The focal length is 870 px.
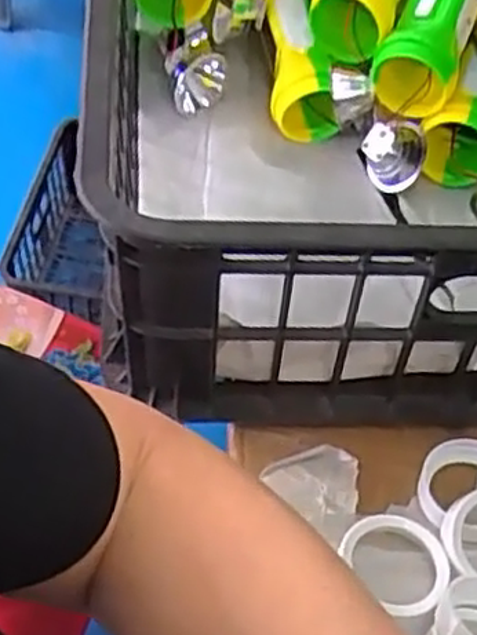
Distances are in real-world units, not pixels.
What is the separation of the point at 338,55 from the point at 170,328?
0.742 feet

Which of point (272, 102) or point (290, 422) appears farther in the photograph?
point (272, 102)

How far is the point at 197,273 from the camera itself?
36.6 cm

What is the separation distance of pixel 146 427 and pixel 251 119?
304 millimetres

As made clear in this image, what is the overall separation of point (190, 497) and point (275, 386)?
0.562 feet

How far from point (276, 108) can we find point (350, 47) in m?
0.055

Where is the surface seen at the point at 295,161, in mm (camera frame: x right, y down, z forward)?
(36, -95, 559)

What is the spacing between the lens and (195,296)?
1.255 feet

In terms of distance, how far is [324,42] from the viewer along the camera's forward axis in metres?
0.534

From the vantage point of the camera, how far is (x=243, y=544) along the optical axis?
27.6 cm

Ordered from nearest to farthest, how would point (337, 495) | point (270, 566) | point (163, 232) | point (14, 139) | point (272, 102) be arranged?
point (270, 566) < point (163, 232) < point (337, 495) < point (272, 102) < point (14, 139)

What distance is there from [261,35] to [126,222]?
0.829 ft

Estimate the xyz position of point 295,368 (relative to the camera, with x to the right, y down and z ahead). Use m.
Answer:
(0.029, 0.027, 0.445)

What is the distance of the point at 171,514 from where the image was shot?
0.935ft

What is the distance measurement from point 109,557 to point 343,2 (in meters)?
0.348

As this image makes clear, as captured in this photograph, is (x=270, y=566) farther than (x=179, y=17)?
No

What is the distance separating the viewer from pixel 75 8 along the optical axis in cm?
147.5

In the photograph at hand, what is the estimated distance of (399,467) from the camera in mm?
442

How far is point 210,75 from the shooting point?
551mm

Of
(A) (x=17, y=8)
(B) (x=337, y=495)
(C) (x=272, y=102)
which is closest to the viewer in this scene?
(B) (x=337, y=495)

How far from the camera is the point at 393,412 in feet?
1.477

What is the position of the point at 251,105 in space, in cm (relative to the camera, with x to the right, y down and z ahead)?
(0.9, -13.0, 56.8)

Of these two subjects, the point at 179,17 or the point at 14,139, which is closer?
the point at 179,17
